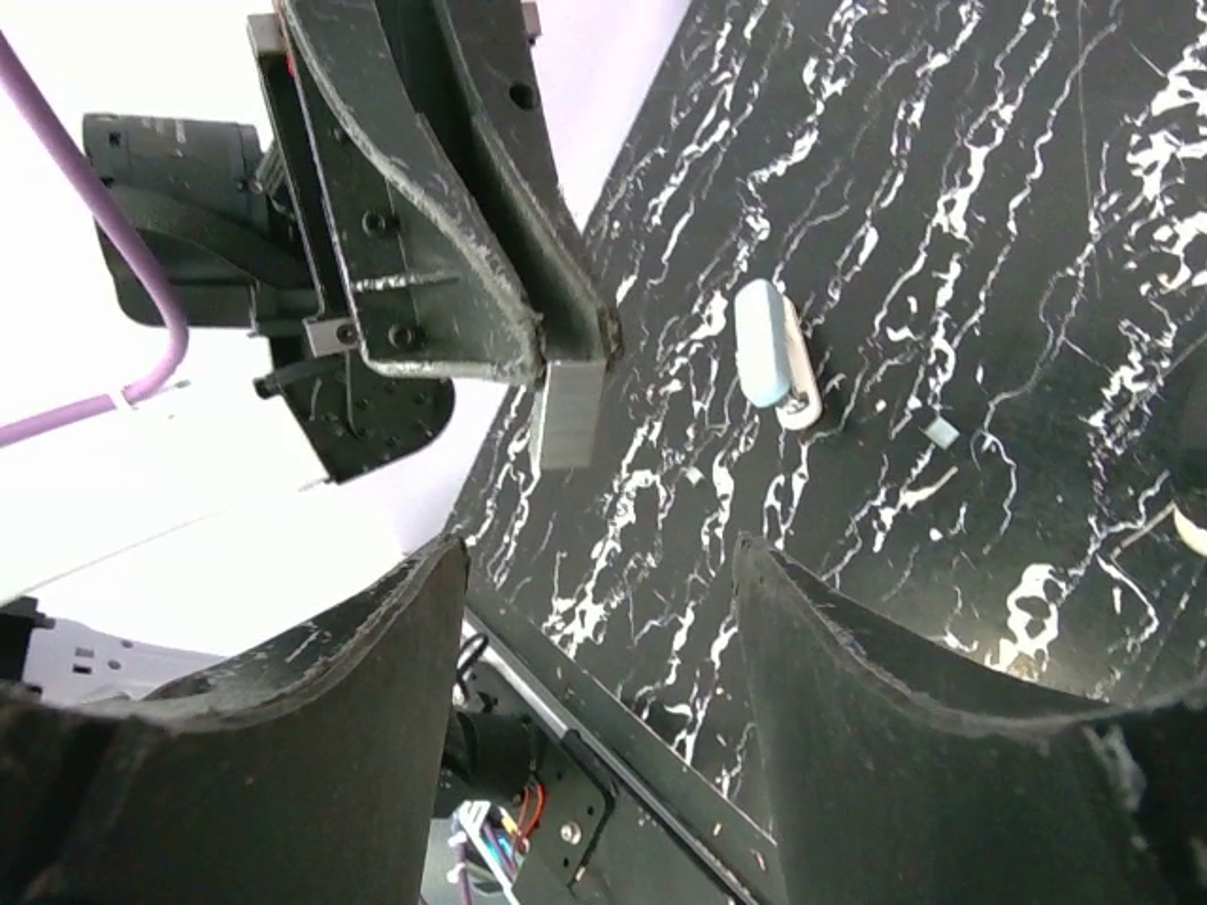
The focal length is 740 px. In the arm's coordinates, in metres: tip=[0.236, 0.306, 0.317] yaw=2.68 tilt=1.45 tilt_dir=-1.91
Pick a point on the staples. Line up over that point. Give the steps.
Staples: pixel (566, 415)
Spot straight below the gripper: (1080, 735)
Gap right in the picture ~ 0.003 m
Gap up in the picture ~ 0.026 m
Picture right, in the arm's axes = (cos(yaw), sin(yaw)) = (cos(2.68), sin(2.68)) = (-0.895, 0.445)
Picture up, in the arm's axes = (-sin(yaw), cos(yaw)) = (-0.445, -0.895)
Move = gap right * picture right + gap up * picture up = 0.003 * (-0.895, 0.445) + 0.026 * (-0.445, -0.895) = (-0.014, -0.022) m
New position = tip + move = (0.236, 0.306) + (-0.014, -0.022) = (0.222, 0.284) m
Length of the move = sqrt((-0.014)**2 + (-0.022)**2) = 0.026 m
Lined up before moving (within 0.02 m)? 0.026 >= 0.02, so no
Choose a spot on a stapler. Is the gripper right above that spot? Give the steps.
Stapler: pixel (774, 349)
Spot straight below the gripper: (1080, 735)
Gap right in the picture ~ -0.089 m
Gap up in the picture ~ 0.236 m
Picture right, in the arm's axes = (cos(yaw), sin(yaw)) = (cos(2.68), sin(2.68)) = (-0.895, 0.445)
Picture up, in the arm's axes = (-sin(yaw), cos(yaw)) = (-0.445, -0.895)
Move = gap right * picture right + gap up * picture up = -0.089 * (-0.895, 0.445) + 0.236 * (-0.445, -0.895) = (-0.025, -0.251) m
New position = tip + move = (0.236, 0.306) + (-0.025, -0.251) = (0.211, 0.055) m
Length of the move = sqrt((-0.025)**2 + (-0.251)**2) = 0.252 m
Lined up (within 0.02 m)? 0.252 >= 0.02, so no
